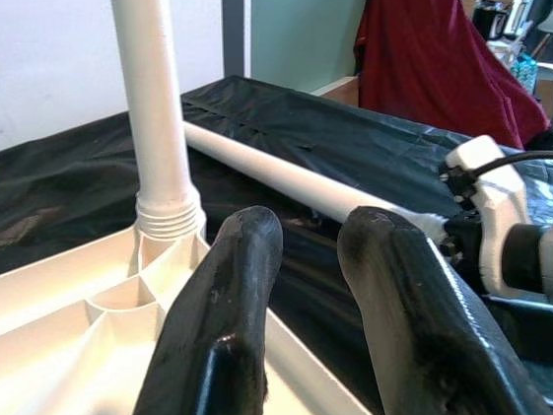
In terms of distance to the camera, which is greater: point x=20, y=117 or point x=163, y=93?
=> point x=20, y=117
